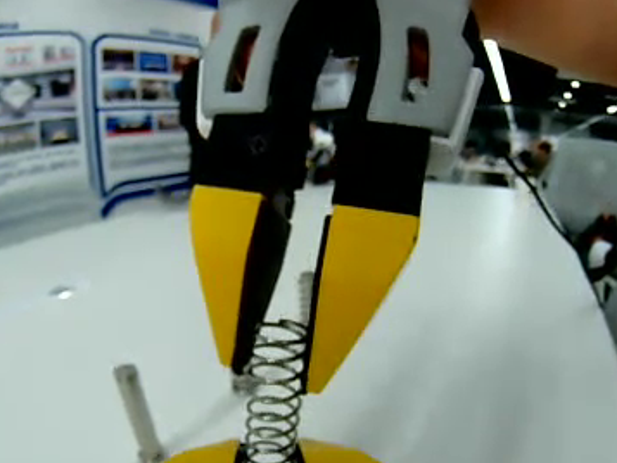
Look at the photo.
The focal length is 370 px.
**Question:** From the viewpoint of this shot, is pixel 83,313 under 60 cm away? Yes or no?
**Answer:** yes

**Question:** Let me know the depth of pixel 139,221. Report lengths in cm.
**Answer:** 92.4 cm

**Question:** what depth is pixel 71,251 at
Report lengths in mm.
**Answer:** 634 mm

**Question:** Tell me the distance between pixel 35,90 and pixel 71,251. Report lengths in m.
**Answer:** 1.655 m

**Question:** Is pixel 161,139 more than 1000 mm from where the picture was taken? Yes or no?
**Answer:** yes

